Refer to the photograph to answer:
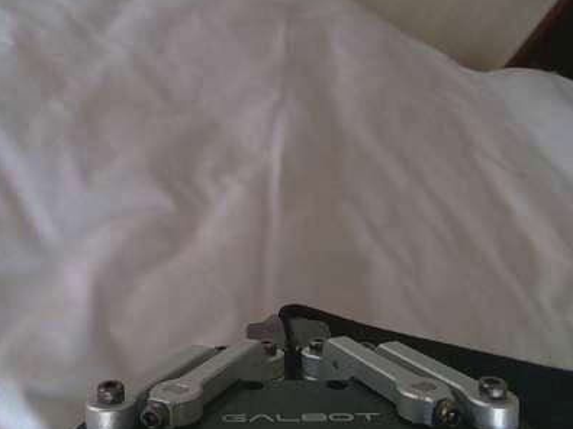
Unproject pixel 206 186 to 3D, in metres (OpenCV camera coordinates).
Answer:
(-0.069, -0.024, 0.486)

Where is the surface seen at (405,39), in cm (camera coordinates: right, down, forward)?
(27.5, -40.8, 133.9)

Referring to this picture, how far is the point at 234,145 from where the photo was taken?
563mm

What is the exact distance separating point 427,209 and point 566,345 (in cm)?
20.2

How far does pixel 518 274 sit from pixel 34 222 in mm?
535

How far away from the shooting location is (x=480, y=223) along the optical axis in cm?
72.6

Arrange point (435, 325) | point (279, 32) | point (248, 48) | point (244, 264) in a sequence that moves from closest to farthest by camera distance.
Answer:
point (244, 264) < point (435, 325) < point (248, 48) < point (279, 32)

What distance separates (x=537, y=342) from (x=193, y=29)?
1.776ft

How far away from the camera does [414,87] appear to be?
3.381 feet

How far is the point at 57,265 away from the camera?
1.153 feet

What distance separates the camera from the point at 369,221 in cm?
59.1

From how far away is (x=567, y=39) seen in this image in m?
3.28

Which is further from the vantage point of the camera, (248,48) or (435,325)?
(248,48)

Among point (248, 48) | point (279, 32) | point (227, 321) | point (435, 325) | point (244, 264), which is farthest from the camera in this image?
point (279, 32)

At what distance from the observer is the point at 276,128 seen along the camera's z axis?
624 millimetres

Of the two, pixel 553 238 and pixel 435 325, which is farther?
pixel 553 238

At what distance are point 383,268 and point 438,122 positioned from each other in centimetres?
48.3

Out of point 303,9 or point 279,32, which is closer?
point 279,32

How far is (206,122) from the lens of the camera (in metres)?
0.58

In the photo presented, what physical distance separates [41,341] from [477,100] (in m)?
1.14

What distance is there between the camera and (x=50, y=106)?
453 millimetres

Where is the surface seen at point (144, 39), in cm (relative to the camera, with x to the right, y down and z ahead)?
(-16.5, -20.3, 65.1)

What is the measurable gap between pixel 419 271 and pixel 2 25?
1.525ft
